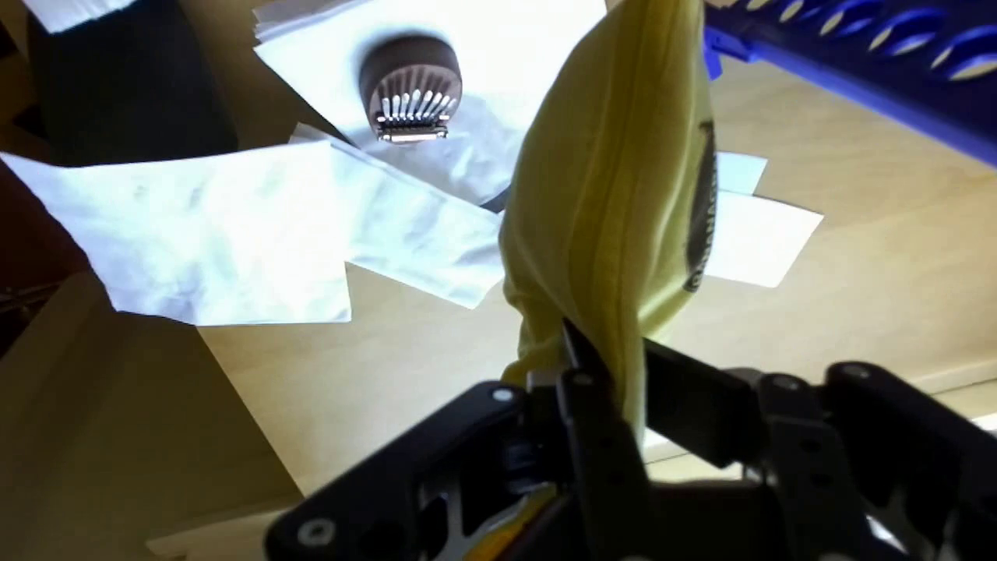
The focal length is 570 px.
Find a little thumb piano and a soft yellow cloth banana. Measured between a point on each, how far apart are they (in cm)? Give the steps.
Little thumb piano: pixel (412, 89), depth ≈ 28.6 cm
Soft yellow cloth banana: pixel (615, 194), depth ≈ 13.5 cm
Offset across the image ≈ 10.5 cm
Depth offset = 28.6 - 13.5 = 15.1 cm
Straight-line distance = √(offset across the image² + depth offset²) = √(10.5² + 15.1²) = 18.4 cm
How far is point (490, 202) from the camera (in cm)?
39.1
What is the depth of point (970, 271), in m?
0.55
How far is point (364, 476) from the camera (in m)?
0.10
